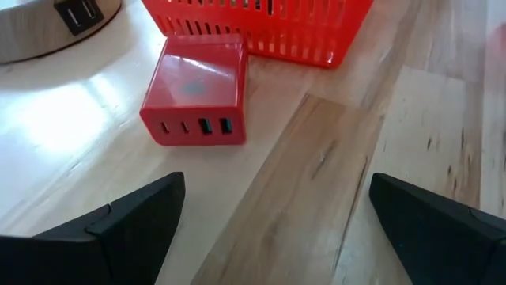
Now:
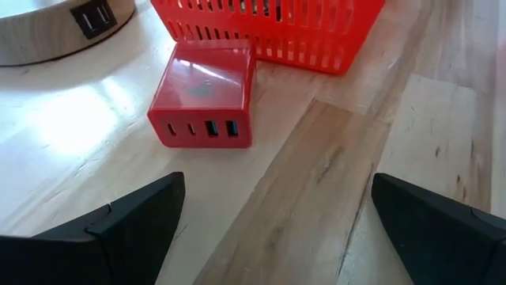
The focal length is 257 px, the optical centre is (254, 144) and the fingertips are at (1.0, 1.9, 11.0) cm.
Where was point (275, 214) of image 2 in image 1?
[271, 211]
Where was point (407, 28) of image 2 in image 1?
[398, 20]
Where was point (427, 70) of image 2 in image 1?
[418, 61]
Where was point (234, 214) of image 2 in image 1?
[229, 211]
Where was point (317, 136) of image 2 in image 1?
[311, 131]
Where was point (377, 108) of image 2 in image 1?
[370, 101]
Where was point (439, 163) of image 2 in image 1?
[431, 154]
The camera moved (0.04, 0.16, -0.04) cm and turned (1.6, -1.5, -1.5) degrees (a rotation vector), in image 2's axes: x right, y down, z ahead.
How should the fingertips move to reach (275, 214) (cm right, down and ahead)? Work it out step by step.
Match in image 1: (271, 211)
Lens distortion: small
Corrected for the turn = (271, 211) rotated by (-1.6, 1.5, 1.5) degrees = (276, 219)
Parallax in y = 219 - 214 = 5 px, too small to triangulate
Estimated depth: about 9.4 cm
Right of the camera = (x - centre x) * depth / focal length = (275 - 254) * 9.4 / 257 = 0.8 cm
Down from the camera = (y - centre y) * depth / focal length = (214 - 144) * 9.4 / 257 = 2.6 cm
From the fingertips = (right, down, depth) - fingertips = (0.8, 2.6, 9.4) - (1.0, 1.9, 11.0) = (-0.2, 0.7, -1.6) cm
Between the fingers? yes
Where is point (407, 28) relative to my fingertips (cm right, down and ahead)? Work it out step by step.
Match in image 1: (398, 20)
Lens distortion: small
Corrected for the turn = (398, 20) rotated by (-1.6, 1.5, 1.5) degrees = (408, 31)
Parallax in y = 31 - 28 = 3 px, too small to triangulate
Estimated depth: about 16.4 cm
Right of the camera: about 9.9 cm
Down from the camera: about -7.5 cm
From the fingertips = (right, down, depth) - fingertips = (9.9, -7.5, 16.4) - (1.0, 1.9, 11.0) = (8.9, -9.4, 5.4) cm
Between the fingers? no
